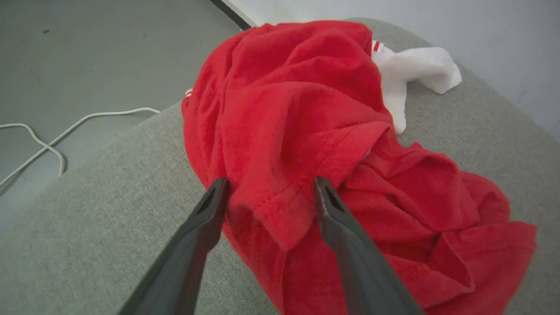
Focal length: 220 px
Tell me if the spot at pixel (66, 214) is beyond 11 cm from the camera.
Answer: Yes.
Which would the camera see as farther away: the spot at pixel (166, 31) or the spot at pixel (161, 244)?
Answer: The spot at pixel (166, 31) is deeper.
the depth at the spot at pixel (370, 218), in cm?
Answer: 13.1 cm or so.
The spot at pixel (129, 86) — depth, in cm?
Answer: Approximately 69.6 cm.
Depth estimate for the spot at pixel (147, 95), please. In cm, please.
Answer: 68.1 cm.
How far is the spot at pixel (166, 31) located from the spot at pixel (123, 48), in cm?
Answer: I'd say 17.3 cm.
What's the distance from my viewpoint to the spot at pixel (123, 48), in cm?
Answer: I'd say 78.6 cm.
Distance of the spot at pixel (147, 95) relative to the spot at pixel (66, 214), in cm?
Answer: About 61.4 cm.
